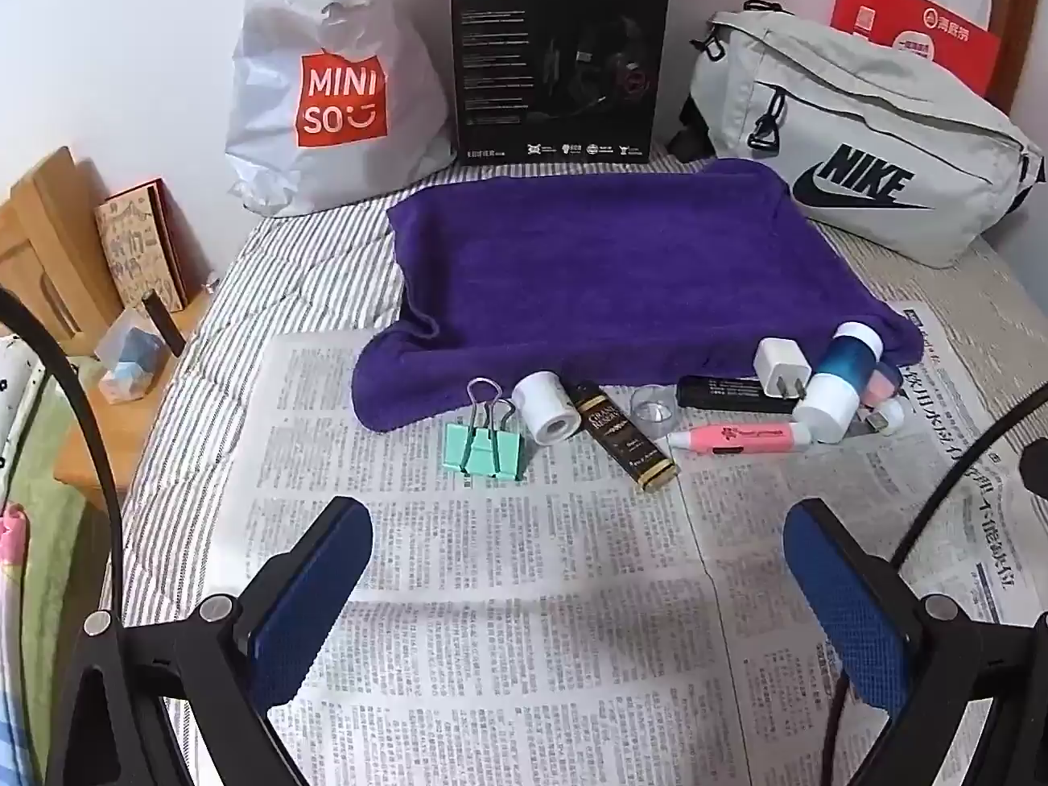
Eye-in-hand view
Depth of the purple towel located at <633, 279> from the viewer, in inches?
14.8
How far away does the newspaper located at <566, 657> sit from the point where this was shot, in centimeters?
19.3
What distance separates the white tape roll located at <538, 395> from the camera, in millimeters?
270
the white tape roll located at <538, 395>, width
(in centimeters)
2.7
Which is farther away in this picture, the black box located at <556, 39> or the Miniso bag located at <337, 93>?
black box
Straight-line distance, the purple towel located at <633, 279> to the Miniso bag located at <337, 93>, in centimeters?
30.2
